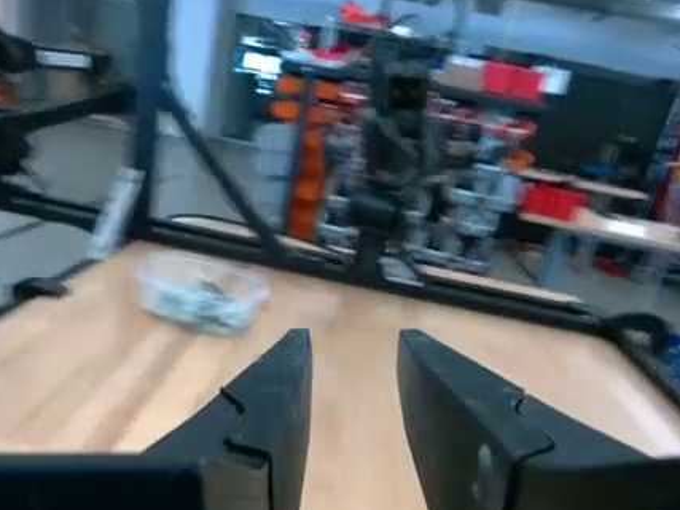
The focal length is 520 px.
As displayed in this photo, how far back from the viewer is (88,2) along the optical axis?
433.6cm

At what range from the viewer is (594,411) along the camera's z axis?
554 millimetres

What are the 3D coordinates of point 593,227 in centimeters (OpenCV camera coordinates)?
(107.3, -11.8, 226.8)

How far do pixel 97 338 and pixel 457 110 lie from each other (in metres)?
2.049

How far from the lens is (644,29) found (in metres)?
4.329

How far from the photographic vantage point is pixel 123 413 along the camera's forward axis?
1.272 ft

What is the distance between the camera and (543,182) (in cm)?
227.5

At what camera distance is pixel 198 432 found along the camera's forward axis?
62 millimetres

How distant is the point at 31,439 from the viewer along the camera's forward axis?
341 mm

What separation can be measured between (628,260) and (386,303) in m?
4.114

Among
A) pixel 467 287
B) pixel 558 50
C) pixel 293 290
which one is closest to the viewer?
pixel 293 290

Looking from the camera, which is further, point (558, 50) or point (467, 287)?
point (558, 50)

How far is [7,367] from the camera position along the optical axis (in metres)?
0.408

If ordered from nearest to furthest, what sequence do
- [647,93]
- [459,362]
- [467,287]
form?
[459,362] < [467,287] < [647,93]

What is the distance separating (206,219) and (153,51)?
308 millimetres

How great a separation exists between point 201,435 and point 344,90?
2595mm

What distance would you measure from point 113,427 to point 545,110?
2247 millimetres

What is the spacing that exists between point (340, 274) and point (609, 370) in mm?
372

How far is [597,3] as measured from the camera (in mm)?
4319

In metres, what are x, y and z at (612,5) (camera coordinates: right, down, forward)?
(2.186, -2.012, 4.314)

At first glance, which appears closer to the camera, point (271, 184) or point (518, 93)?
point (518, 93)

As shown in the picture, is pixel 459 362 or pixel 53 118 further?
pixel 53 118

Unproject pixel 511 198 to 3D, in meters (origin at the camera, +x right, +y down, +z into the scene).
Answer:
(0.726, -0.240, 2.249)
